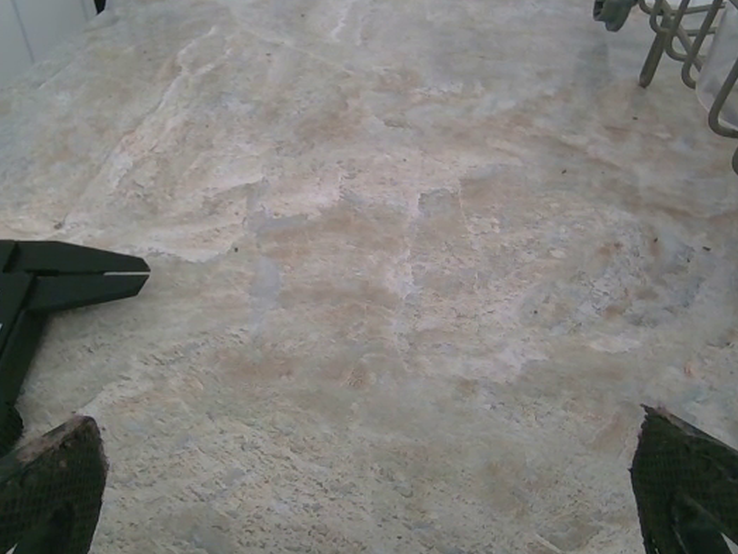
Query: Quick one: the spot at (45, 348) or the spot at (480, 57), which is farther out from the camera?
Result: spot at (480, 57)
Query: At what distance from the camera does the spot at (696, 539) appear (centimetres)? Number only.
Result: 8.4
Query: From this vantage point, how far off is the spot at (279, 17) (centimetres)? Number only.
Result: 37.1
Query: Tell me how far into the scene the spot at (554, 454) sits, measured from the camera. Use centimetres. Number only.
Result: 15.9
